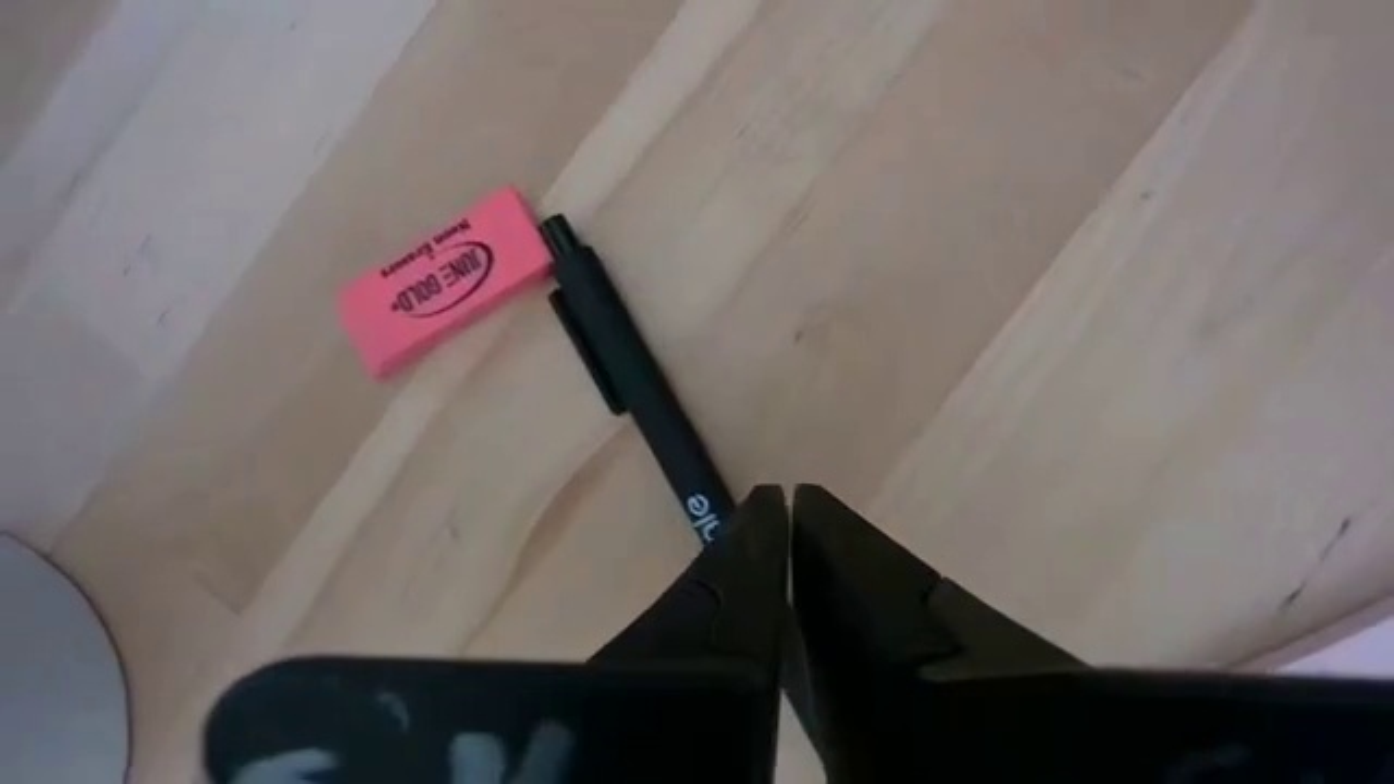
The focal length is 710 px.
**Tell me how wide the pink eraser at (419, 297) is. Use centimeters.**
Close to 2.0 cm.

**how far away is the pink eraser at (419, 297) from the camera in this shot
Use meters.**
The camera is 0.150 m from the pink eraser at (419, 297).

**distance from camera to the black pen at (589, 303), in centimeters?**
The camera is 14.6 cm from the black pen at (589, 303).

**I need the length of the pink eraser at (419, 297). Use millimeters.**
I make the pink eraser at (419, 297) about 48 mm.

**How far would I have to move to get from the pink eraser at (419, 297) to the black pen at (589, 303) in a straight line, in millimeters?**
Just about 37 mm.

